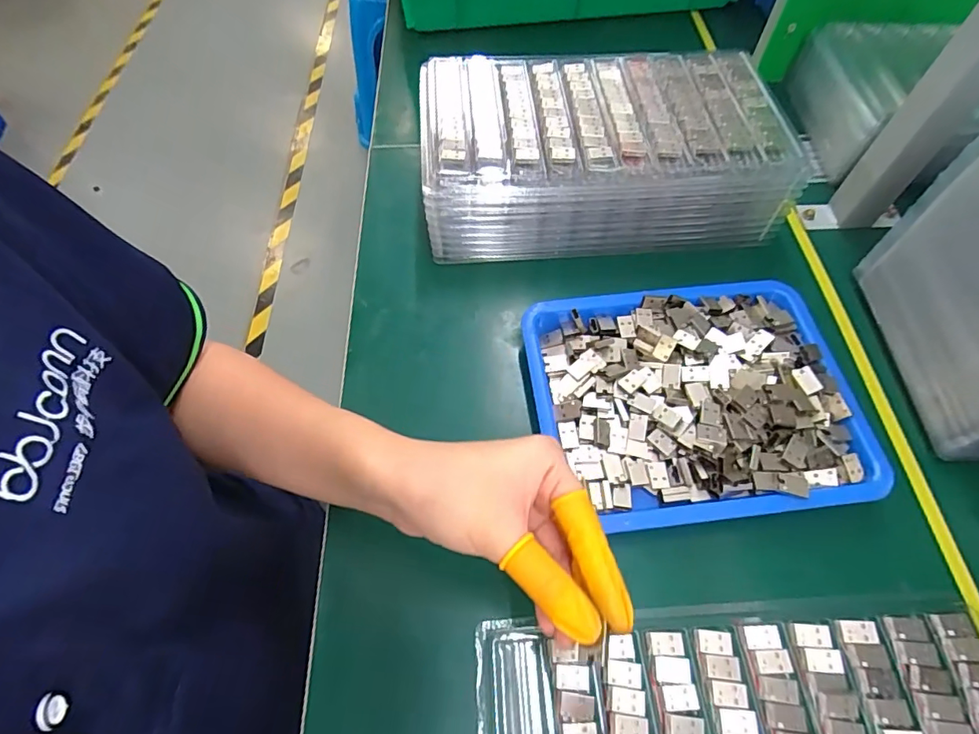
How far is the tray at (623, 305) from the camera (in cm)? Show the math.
Opposite edges: (538, 431), (853, 393)
Actual span ≈ 22.2 cm
Span in pixels = √((853 − 538)² + (431 − 393)²) = 317 px
Focal length ≈ 500 px
Depth = focal length × actual span / span in pixels = 500 × 22.2 / 317 = 35.0 cm
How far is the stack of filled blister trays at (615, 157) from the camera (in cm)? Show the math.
Opposite edges: (419, 162), (807, 155)
Actual span ≈ 34.4 cm
Span in pixels = √((807 − 419)² + (162 − 155)²) = 388 px
Depth = focal length × actual span / span in pixels = 500 × 34.4 / 388 = 44.3 cm
